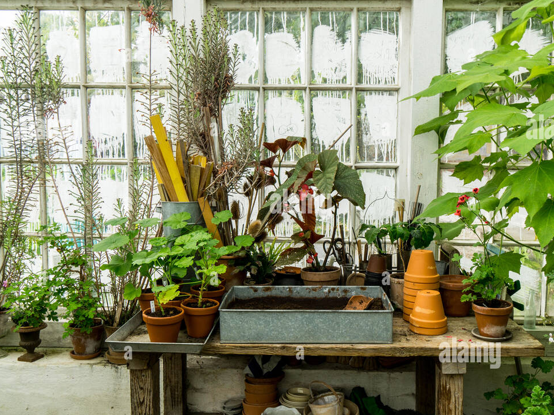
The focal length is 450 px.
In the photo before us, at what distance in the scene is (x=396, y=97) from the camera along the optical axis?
7.77ft

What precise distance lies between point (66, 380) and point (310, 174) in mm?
1632

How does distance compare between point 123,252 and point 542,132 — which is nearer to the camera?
point 542,132

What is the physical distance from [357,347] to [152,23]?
1.75 metres

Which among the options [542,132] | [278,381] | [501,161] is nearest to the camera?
[542,132]

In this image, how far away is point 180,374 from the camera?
2276mm

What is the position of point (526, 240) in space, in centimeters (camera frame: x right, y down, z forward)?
(133, 18, 231)

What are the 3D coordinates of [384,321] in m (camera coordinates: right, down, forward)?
(0.39, 0.42, 1.58)

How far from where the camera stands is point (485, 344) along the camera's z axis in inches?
60.7

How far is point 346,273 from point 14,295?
1.69m

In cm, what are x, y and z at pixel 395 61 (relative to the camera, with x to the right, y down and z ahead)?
(62, -76, 236)

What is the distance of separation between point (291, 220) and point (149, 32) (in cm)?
123

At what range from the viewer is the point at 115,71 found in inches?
98.2

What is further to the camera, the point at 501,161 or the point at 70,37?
the point at 70,37

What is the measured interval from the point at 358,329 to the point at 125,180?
5.12 feet

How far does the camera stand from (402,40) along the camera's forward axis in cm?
233

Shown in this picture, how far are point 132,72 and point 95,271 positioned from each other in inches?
41.9

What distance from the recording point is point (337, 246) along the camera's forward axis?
2.20 metres

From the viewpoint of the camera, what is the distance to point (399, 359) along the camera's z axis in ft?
7.12

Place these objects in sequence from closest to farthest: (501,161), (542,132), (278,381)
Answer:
(542,132) < (501,161) < (278,381)

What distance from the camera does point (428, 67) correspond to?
2.25 meters

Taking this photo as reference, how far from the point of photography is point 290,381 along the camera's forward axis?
7.52 feet

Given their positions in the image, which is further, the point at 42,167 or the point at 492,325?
the point at 42,167
